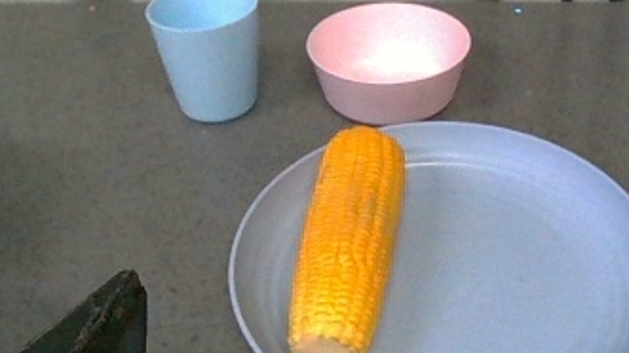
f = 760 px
Operator: Would the horizontal pixel coordinate of the centre be smaller than that of the plate seen at (527, 300)?
[a] no
[b] yes
Robot: [b] yes
Operator: Which side edge, right or left, would the plate seen at (527, 300) leave the frame through if it took the shortest horizontal path out?
[a] left
[b] right
Robot: [b] right
